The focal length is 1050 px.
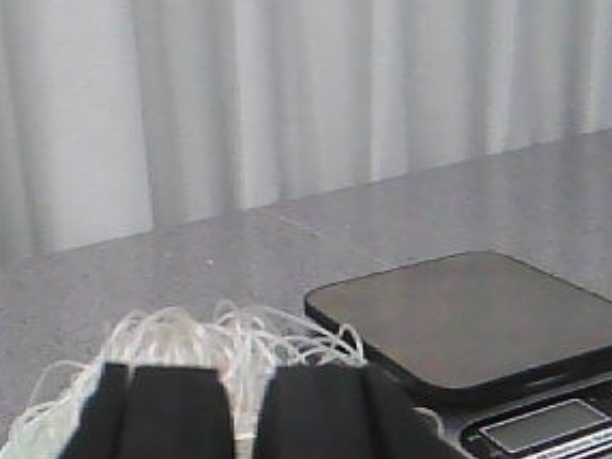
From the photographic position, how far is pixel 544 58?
1.040 meters

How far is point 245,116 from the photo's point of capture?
2.861ft

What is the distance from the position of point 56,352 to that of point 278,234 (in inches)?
9.51

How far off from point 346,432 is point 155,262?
2.239ft

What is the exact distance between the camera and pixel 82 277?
2.467 ft

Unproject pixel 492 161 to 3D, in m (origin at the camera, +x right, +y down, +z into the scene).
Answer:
(0.173, -0.063, 0.989)

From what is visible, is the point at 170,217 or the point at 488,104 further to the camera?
the point at 488,104

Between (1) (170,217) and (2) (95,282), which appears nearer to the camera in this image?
(2) (95,282)

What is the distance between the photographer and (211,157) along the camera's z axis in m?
0.888

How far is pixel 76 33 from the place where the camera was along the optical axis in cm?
78.2

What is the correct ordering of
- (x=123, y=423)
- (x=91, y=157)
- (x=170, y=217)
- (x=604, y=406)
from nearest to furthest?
1. (x=123, y=423)
2. (x=604, y=406)
3. (x=91, y=157)
4. (x=170, y=217)

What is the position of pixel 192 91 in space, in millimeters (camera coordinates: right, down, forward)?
(-95, -115, 869)

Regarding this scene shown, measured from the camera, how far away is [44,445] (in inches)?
18.36

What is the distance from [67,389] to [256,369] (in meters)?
0.183

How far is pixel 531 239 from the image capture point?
77.0cm

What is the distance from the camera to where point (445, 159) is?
101.5 cm

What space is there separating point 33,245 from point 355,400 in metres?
0.756

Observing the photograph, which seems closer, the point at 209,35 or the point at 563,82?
the point at 209,35

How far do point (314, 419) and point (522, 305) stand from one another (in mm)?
470

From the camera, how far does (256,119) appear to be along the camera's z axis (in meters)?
0.878

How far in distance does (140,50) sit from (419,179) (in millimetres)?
283

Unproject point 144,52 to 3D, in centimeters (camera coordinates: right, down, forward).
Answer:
(-12.8, -14.1, 82.8)

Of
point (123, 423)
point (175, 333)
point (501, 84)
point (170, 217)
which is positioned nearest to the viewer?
point (123, 423)
